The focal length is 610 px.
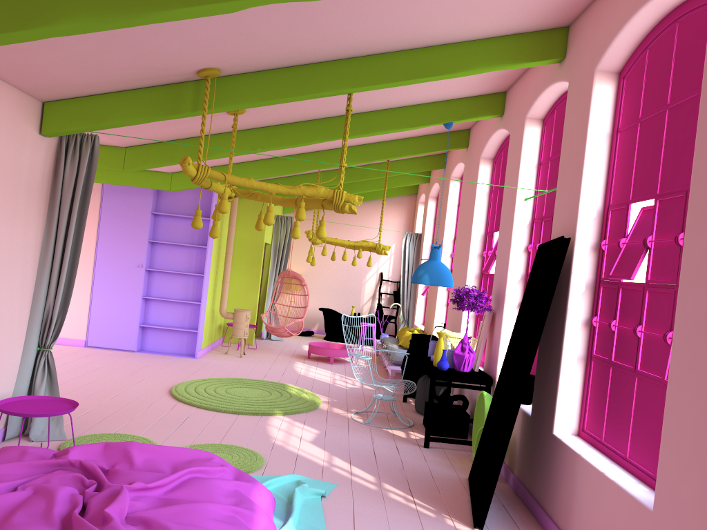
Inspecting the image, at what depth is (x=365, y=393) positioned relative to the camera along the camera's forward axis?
8894 millimetres

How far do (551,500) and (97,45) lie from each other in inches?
184

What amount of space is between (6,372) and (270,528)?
2923 millimetres

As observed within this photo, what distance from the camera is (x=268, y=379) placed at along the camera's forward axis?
9.17 metres

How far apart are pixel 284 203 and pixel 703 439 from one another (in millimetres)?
4342

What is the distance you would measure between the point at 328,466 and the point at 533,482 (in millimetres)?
1770

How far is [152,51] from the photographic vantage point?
14.9ft

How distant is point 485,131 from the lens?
27.5ft

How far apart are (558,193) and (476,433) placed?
2592mm

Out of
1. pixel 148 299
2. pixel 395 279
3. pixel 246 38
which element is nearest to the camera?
pixel 246 38

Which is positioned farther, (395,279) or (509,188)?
(395,279)

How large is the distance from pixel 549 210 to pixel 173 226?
6.61 metres

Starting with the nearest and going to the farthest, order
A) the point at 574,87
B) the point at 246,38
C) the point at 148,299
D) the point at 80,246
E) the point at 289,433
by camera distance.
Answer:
the point at 246,38 → the point at 574,87 → the point at 80,246 → the point at 289,433 → the point at 148,299

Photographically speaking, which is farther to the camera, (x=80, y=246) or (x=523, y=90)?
(x=523, y=90)

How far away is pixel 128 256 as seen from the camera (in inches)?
398

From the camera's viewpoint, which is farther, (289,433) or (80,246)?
(289,433)

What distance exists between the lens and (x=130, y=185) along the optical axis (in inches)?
367

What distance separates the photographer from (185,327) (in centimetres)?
1039

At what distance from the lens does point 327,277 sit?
1566cm

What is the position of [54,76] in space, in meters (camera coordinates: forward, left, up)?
(4.75, 2.32, 1.51)

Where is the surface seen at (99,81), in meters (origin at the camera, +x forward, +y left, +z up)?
(4.99, 2.07, 1.56)

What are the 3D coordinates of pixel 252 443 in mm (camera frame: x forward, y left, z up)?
(5951, 983, -1666)

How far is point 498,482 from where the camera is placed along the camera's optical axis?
5.59 metres
